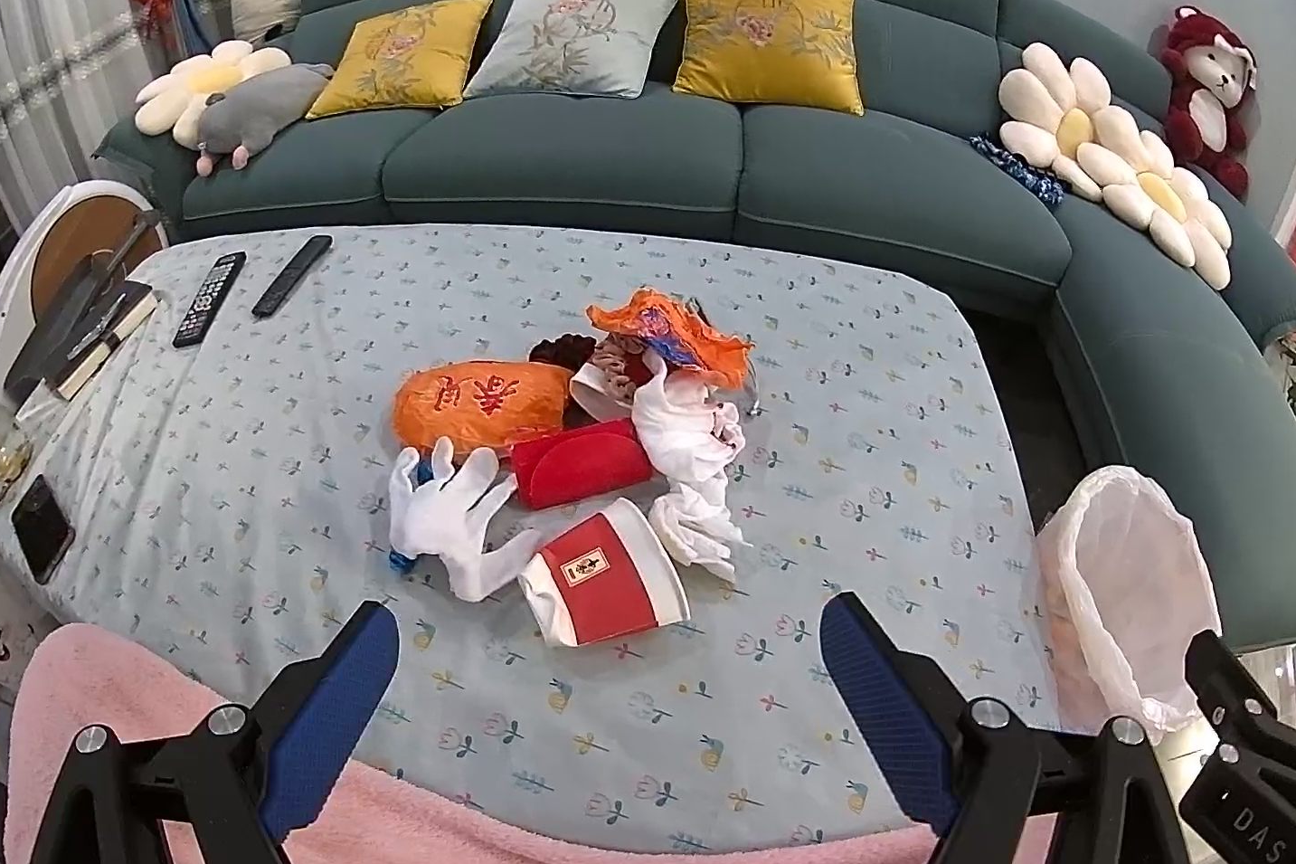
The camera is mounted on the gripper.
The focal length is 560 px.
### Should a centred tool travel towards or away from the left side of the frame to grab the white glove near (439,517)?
towards

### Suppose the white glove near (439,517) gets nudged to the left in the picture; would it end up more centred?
no

